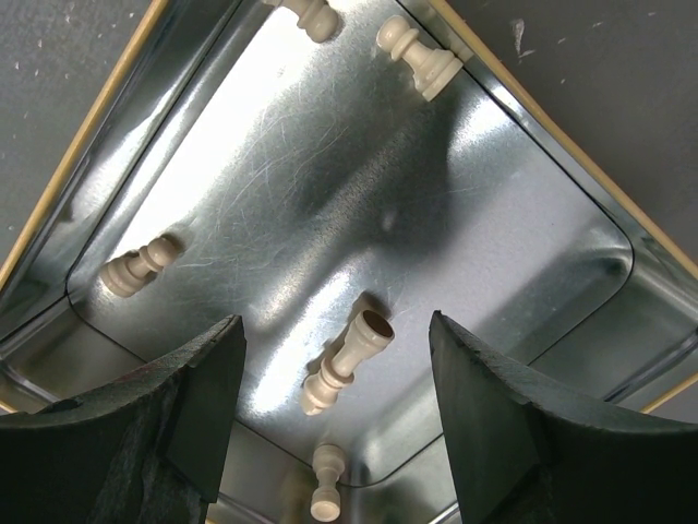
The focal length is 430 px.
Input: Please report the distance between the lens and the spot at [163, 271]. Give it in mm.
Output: about 181 millimetres
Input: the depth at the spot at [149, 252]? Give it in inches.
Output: about 6.6 inches
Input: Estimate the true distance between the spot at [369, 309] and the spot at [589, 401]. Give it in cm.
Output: about 11.2 centimetres
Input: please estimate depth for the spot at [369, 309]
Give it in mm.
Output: about 185 millimetres
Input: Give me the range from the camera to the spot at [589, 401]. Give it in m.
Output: about 0.079 metres
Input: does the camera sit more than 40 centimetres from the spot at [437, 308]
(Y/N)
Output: N
